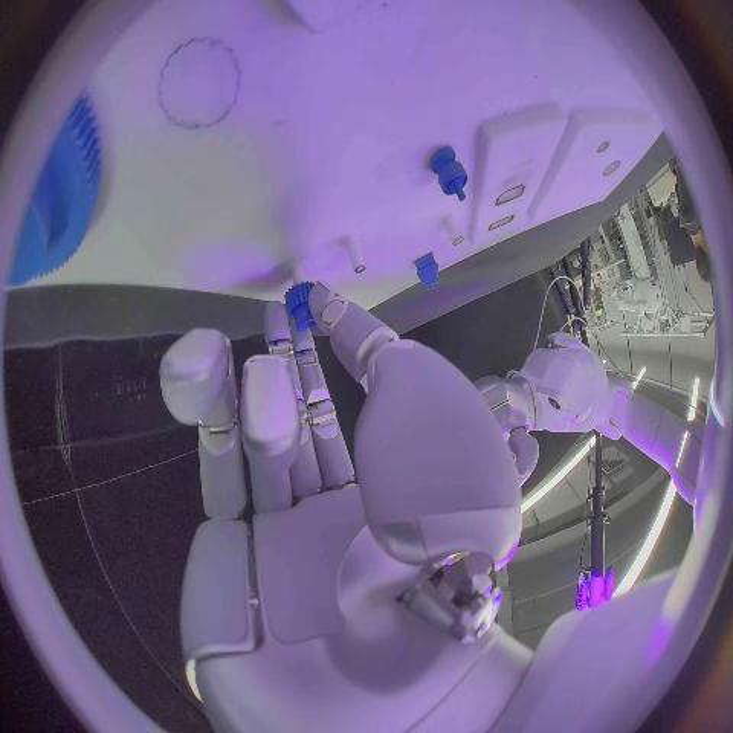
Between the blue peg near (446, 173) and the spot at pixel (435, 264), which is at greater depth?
the spot at pixel (435, 264)
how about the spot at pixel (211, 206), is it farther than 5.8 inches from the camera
no
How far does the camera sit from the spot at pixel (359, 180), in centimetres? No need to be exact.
~8 centimetres
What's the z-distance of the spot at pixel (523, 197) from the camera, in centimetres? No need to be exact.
~11 centimetres
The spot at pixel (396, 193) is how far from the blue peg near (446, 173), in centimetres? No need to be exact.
~3 centimetres
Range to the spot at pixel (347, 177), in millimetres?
~81 millimetres
